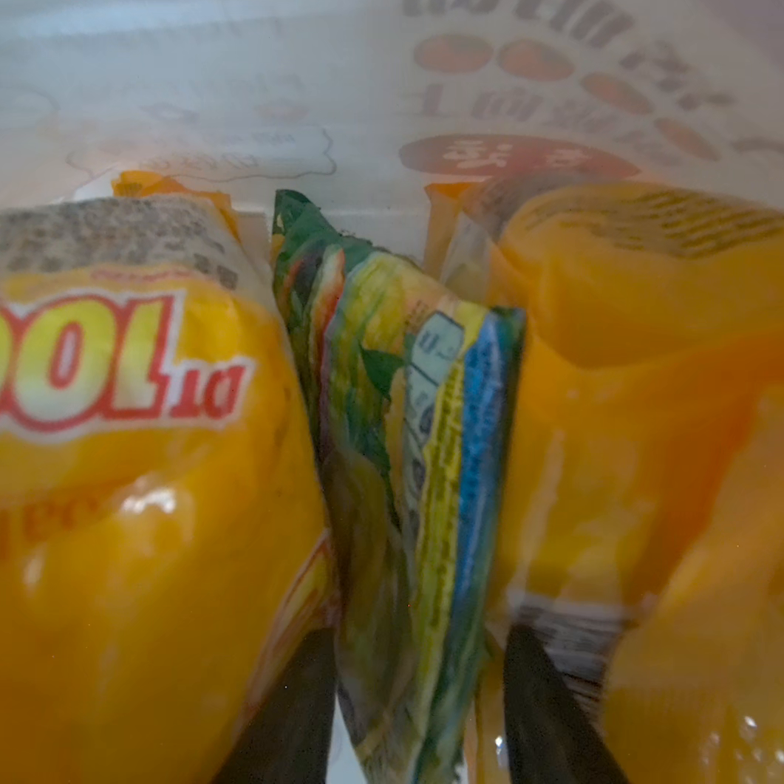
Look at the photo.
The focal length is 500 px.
[request] If the camera stays put, does the yellow-orange snack packet at x=75, y=474 need to go right or left to end up horizontally centred?
[reply] right
[request] Given that the yellow-orange snack packet at x=75, y=474 won't move, must the green packet at x=405, y=357 go left or right to reach it?
[reply] left
[request] Based on this camera view, which vertical direction (up or down) moves the gripper away from the yellow-orange snack packet at x=75, y=474?
[reply] down
